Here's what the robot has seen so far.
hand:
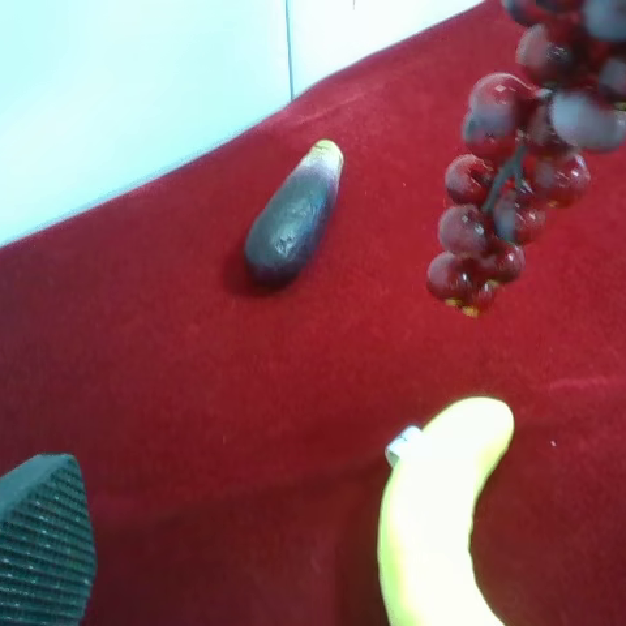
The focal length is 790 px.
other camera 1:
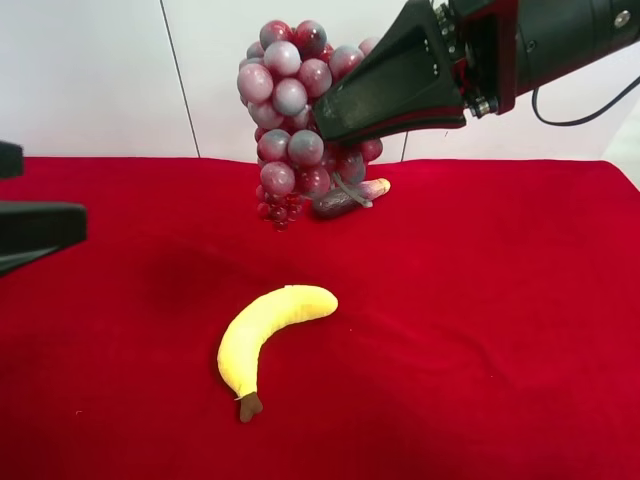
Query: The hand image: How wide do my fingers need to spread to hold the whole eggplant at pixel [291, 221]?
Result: 4.1 cm
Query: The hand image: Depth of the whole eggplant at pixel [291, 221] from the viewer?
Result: 53.0 cm
